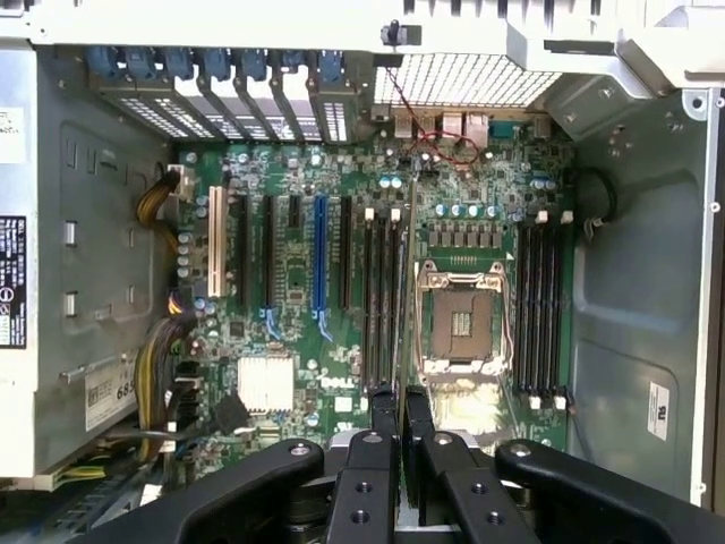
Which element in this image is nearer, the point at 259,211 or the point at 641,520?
the point at 641,520

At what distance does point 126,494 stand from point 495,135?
385 mm

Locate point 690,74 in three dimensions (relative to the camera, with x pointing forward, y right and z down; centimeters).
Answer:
(21.4, 16.0, -9.8)

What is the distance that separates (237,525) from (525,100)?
12.32 inches

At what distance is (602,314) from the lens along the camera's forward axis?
0.325 m

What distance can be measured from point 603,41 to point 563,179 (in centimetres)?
14.8

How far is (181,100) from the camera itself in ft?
0.871

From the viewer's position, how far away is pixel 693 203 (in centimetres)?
22.3

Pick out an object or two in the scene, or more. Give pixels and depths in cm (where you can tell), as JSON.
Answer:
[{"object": "processor socket", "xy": [462, 321], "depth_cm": 36.2}, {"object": "ram", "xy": [403, 296]}]

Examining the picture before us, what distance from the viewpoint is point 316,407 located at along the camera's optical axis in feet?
1.198

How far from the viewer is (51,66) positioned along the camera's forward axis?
21.8cm

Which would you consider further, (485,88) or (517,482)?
(485,88)

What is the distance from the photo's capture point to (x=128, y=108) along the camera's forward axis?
277 millimetres

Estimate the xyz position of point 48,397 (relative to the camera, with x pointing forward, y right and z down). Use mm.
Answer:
(225, -160, 61)

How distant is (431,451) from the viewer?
0.346ft

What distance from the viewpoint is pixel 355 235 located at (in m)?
0.360

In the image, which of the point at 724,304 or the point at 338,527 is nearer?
the point at 338,527

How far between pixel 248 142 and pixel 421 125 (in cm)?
13.8
